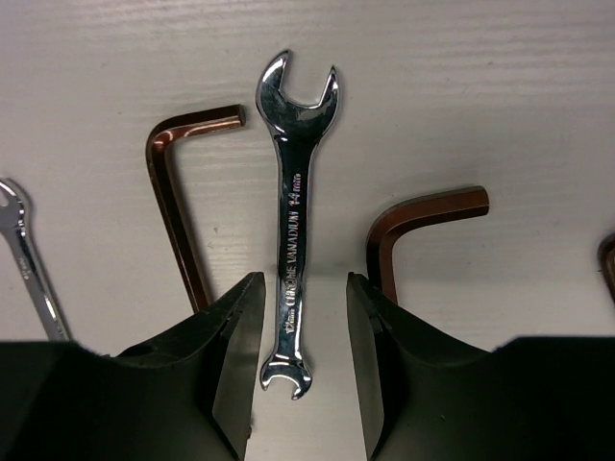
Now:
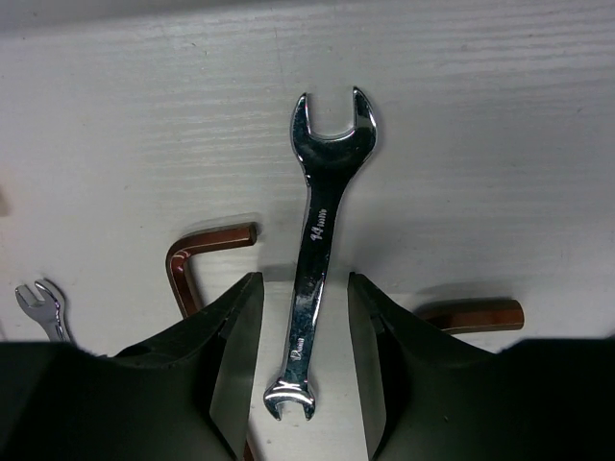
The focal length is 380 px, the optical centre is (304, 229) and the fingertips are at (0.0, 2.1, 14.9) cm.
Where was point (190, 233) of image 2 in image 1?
[173, 116]
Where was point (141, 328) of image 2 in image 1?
[117, 237]
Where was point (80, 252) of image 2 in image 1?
[50, 144]
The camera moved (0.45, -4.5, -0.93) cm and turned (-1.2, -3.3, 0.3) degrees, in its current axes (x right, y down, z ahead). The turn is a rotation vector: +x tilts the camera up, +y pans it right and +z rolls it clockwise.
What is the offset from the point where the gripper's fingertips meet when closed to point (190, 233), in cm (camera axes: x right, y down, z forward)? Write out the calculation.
In image 1: (173, 116)
Lens distortion: small
Without the rotation = (173, 116) rotated by (1.2, 3.3, -0.3) degrees = (196, 110)
Disparity in y = 110 - 233 = -123 px
Pixels from centre = 110 - 229 = -119 px
Depth = (focal length * move down - pixels from centre * move ahead) / disparity = (380 * (-4.5) - (-119) * (-0.93)) / (-123) = (-1710 - 110.67) / (-123) = -1820.67 / (-123) = 14.8 cm
Right of the camera = (x - centre x) * depth / focal length = (190 - 304) * 14.8 / 380 = -4.4 cm
Down from the camera = (y - centre y) * depth / focal length = (233 - 229) * 14.8 / 380 = 0.2 cm
Offset = (right, down, depth) - fingertips = (-4.4, 0.2, 14.8) - (0.0, 2.1, 14.9) = (-4.4, -1.9, -0.1) cm
If I closed now, would that point be between the fingertips? maybe
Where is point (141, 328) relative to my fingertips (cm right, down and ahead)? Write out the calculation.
In image 1: (117, 237)
Lens distortion: small
Without the rotation = (117, 237) rotated by (1.2, 3.3, -0.3) degrees = (144, 230)
Disparity in y = 230 - 328 = -98 px
Pixels from centre = 230 - 229 = 1 px
Depth = (focal length * move down - pixels from centre * move ahead) / disparity = (380 * (-4.5) - 1 * (-0.93)) / (-98) = (-1710 - (-0.93)) / (-98) = -1709.07 / (-98) = 17.4 cm
Right of the camera = (x - centre x) * depth / focal length = (141 - 304) * 17.4 / 380 = -7.5 cm
Down from the camera = (y - centre y) * depth / focal length = (328 - 229) * 17.4 / 380 = 4.5 cm
Offset = (right, down, depth) - fingertips = (-7.5, 4.5, 17.4) - (0.0, 2.1, 14.9) = (-7.5, 2.4, 2.5) cm
If I closed now, would that point be between the fingertips? no
